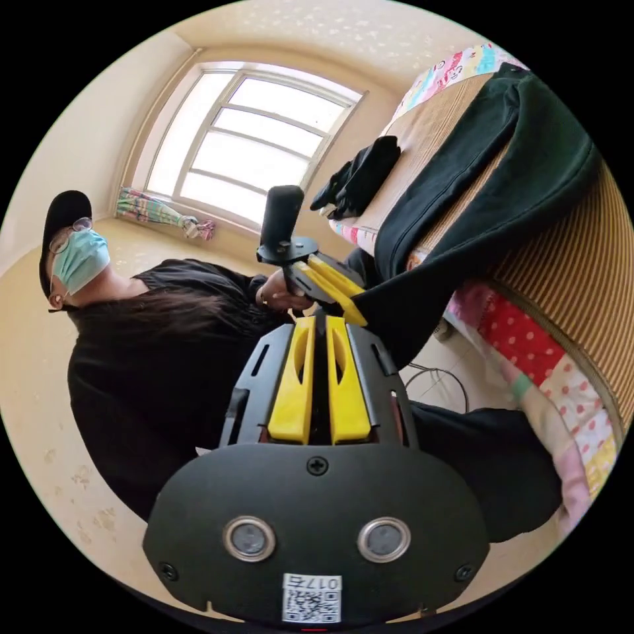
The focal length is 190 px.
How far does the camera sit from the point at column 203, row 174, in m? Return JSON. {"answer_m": 1.47}
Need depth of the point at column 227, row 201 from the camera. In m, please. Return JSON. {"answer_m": 1.70}
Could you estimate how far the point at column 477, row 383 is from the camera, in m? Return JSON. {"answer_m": 0.73}
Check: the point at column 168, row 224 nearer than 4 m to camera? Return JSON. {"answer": true}
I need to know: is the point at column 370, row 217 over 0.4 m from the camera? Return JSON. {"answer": true}
